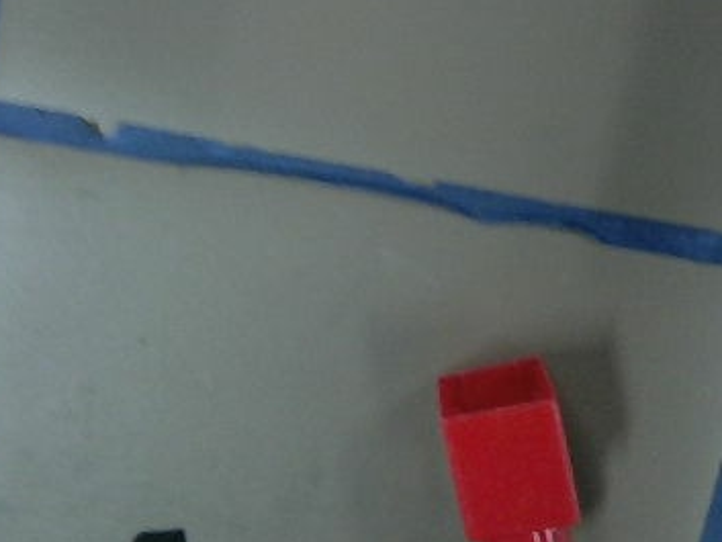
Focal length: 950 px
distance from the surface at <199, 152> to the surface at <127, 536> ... 12 centimetres
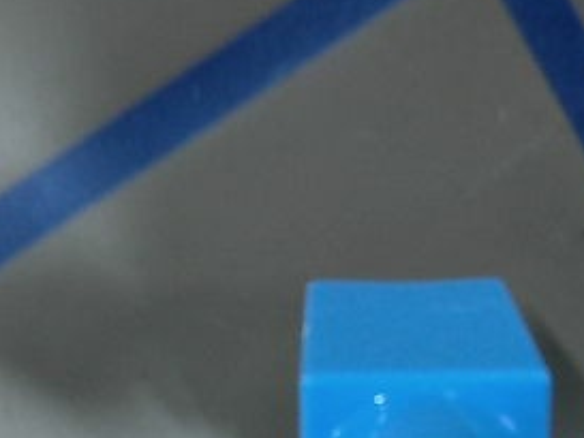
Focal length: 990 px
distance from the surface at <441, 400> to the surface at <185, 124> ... 7 centimetres
